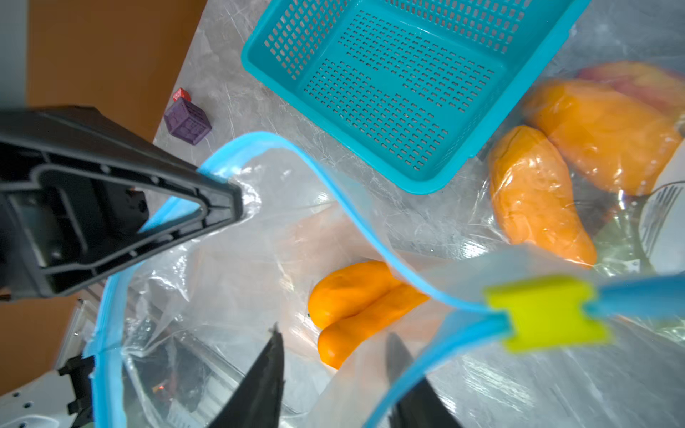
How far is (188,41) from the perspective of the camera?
2.025 ft

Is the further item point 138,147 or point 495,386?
point 495,386

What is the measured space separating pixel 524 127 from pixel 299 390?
1.446 feet

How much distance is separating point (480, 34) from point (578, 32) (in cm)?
12.1

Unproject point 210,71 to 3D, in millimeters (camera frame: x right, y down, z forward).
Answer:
(-277, -285, 535)

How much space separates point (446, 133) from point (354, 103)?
0.153 meters

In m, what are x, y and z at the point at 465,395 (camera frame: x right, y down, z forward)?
(0.159, 0.212, 0.292)

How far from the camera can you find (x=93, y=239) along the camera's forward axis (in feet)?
0.341

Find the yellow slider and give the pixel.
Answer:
(544,315)

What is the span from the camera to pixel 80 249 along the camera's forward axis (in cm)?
10.1

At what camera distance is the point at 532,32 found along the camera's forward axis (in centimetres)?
28.3

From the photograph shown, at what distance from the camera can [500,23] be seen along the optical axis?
0.304 m

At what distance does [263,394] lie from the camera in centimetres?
6.8

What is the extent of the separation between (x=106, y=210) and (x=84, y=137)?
0.034 meters

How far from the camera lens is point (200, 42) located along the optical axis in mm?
562

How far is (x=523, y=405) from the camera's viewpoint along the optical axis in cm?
27.3

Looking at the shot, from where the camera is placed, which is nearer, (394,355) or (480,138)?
(394,355)

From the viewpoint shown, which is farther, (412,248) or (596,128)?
(412,248)
